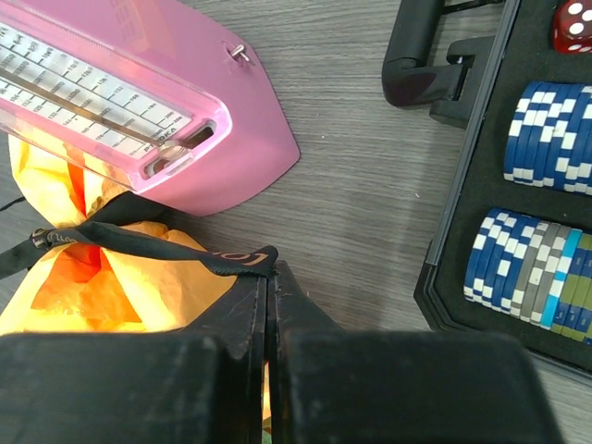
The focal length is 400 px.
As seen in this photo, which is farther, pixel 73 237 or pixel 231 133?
pixel 73 237

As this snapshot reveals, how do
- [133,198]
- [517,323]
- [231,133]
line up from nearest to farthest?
[517,323], [231,133], [133,198]

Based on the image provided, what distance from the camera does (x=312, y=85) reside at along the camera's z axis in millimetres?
262

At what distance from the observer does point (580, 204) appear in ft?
0.499

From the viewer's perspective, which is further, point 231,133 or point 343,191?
point 343,191

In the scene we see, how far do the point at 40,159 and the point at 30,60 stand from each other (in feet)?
0.539

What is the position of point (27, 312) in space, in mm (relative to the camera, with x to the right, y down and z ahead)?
(-166, 56, 236)

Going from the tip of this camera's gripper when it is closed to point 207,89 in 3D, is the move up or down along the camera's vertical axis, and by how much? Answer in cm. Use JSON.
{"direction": "up", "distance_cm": 8.5}

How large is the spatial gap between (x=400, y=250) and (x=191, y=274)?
118mm

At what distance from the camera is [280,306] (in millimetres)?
97

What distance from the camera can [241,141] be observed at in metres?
0.218

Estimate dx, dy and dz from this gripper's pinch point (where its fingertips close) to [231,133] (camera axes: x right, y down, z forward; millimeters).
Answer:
(-23, -64, 60)

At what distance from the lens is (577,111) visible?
0.142 m

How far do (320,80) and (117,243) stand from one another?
0.529 ft

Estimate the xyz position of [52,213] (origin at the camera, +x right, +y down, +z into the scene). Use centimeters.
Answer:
(-17.8, -0.6, 28.1)

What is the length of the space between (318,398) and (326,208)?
0.223m

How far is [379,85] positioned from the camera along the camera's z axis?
24.2 cm

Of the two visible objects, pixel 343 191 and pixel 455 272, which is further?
pixel 343 191

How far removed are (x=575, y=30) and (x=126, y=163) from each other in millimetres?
217

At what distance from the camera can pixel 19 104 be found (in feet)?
0.541

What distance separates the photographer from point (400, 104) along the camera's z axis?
0.213m

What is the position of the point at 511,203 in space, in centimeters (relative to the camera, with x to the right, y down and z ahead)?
(8.5, -0.8, 16.3)

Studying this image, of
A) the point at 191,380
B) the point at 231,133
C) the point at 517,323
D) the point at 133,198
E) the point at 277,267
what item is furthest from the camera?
the point at 133,198

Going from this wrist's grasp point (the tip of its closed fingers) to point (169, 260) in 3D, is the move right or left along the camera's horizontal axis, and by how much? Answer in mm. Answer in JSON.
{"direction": "left", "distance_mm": 58}

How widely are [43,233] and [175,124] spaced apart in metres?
0.145

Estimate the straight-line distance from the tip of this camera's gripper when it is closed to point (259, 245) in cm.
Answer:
12.3

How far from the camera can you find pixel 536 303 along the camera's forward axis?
14.7 cm
